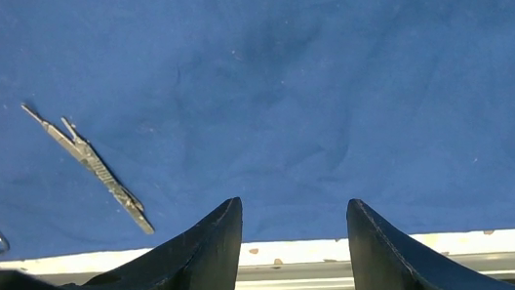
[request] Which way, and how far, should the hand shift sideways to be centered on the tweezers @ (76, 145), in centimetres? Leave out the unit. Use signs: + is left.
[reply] +16.6
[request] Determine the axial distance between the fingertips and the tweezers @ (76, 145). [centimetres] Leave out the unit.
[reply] 11.2
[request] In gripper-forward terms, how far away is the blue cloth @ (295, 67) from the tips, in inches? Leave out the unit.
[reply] 4.6
